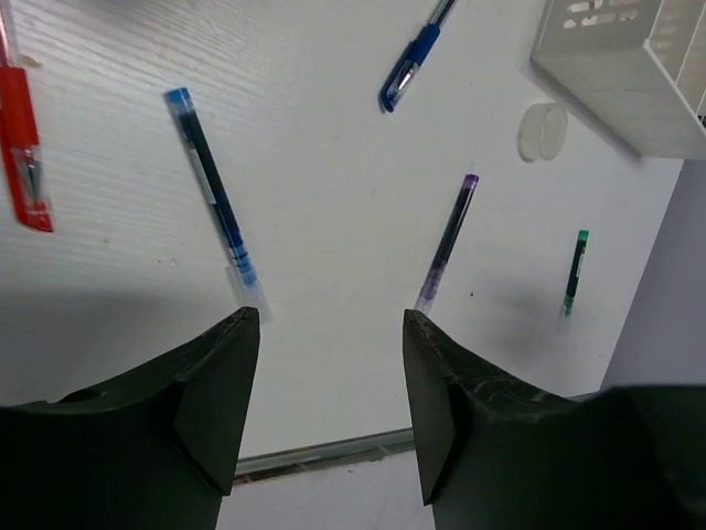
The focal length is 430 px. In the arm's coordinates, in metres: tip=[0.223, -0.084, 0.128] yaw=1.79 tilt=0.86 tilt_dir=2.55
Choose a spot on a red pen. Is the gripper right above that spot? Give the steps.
Red pen: at (22, 144)
Going straight down, the gripper lands at: (196, 244)
Error right in the image ≈ -0.067 m
Error up in the image ≈ 0.056 m
Image right, in the arm's axes = (cos(yaw), sin(yaw)) = (cos(1.79), sin(1.79)) = (-0.217, 0.976)
Image up, in the arm's axes = (-sin(yaw), cos(yaw)) = (-0.976, -0.217)
Move = error right × image right + error up × image up = -0.067 × (-0.217, 0.976) + 0.056 × (-0.976, -0.217) = (-0.040, -0.078) m
Goal = tip + move = (0.223, -0.084) + (-0.040, -0.078) = (0.183, -0.162) m
Length of the move = √((-0.040)² + (-0.078)²) = 0.088 m
Lined up (within 0.02 m)? 0.088 ≥ 0.02, so no
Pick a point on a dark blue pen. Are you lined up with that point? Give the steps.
Dark blue pen: at (215, 199)
Going straight down, the gripper lands at: (196, 244)
Error right in the image ≈ 0.011 m
Error up in the image ≈ 0.024 m
Image right, in the arm's axes = (cos(yaw), sin(yaw)) = (cos(1.79), sin(1.79)) = (-0.217, 0.976)
Image up, in the arm's axes = (-sin(yaw), cos(yaw)) = (-0.976, -0.217)
Move = error right × image right + error up × image up = 0.011 × (-0.217, 0.976) + 0.024 × (-0.976, -0.217) = (-0.026, 0.006) m
Goal = tip + move = (0.223, -0.084) + (-0.026, 0.006) = (0.197, -0.078) m
Length of the move = √((-0.026)² + 0.006²) = 0.027 m
Lined up (within 0.02 m)? 0.027 ≥ 0.02, so no
